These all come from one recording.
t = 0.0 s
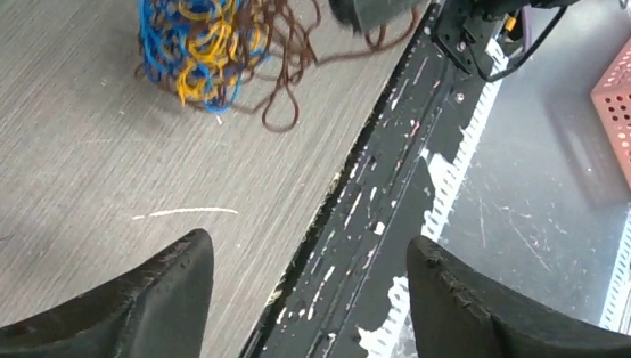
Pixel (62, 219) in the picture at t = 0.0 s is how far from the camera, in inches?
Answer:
About 12.5 in.
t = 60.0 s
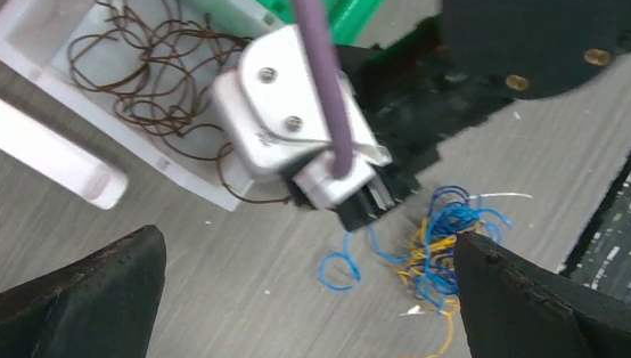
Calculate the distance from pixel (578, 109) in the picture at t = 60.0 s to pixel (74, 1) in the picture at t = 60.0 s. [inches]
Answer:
About 16.4 in.
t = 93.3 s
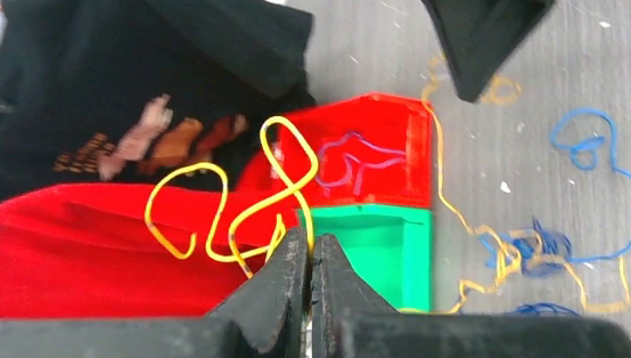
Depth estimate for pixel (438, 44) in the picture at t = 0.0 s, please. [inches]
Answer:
About 20.4 in.
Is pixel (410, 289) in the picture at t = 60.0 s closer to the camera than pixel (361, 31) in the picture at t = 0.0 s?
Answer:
No.
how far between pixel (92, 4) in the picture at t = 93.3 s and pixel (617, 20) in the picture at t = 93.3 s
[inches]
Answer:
About 19.0 in.
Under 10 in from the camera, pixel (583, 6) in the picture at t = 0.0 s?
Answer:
No.
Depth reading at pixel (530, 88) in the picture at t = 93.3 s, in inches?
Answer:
About 20.1 in.
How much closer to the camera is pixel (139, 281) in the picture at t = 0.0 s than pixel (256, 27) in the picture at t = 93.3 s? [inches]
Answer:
14.6 in.
